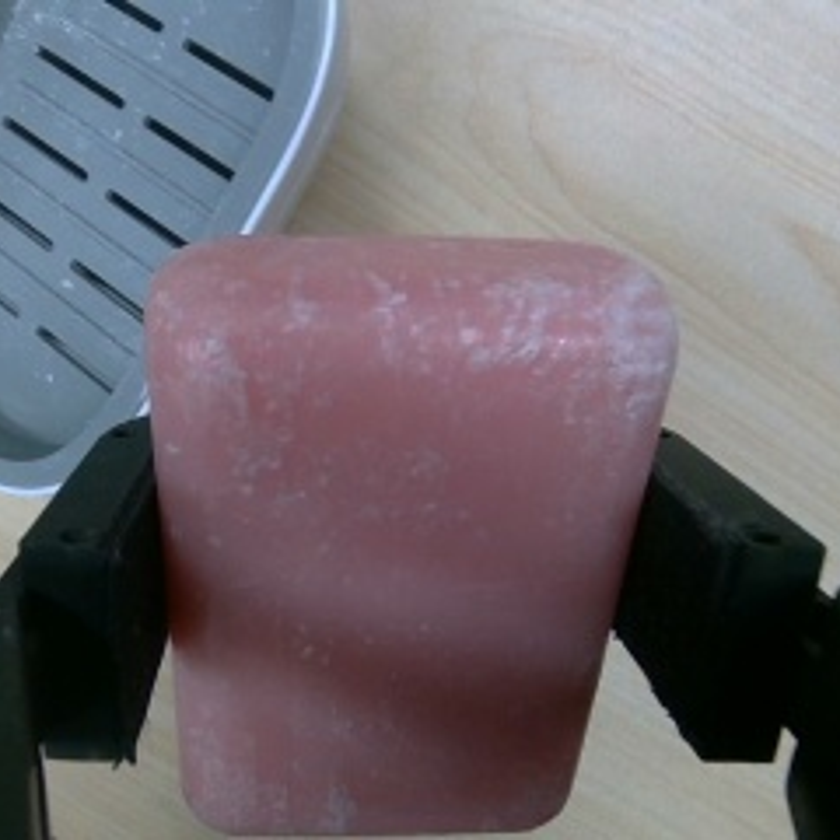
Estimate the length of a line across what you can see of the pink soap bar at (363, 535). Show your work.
Actual span ≈ 4.9 cm
Edge pixels: (166, 535), (628, 535)
Span in the image = 628 − 166 = 462 px
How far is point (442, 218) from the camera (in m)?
0.18
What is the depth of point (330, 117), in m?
0.13
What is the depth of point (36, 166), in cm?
16.2
